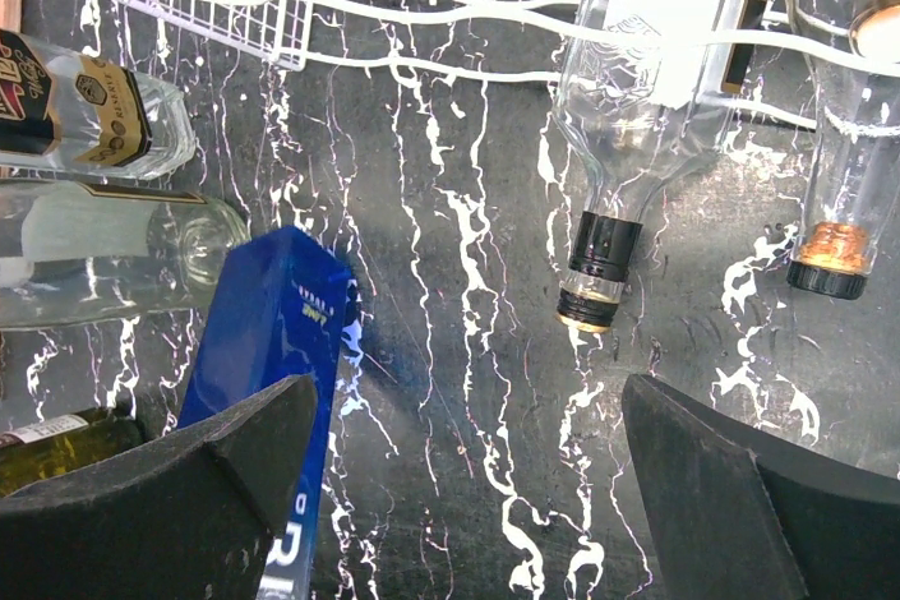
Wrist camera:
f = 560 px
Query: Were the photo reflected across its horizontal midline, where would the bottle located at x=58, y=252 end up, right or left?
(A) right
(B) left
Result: (B) left
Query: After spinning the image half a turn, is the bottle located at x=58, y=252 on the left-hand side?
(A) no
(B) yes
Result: (A) no
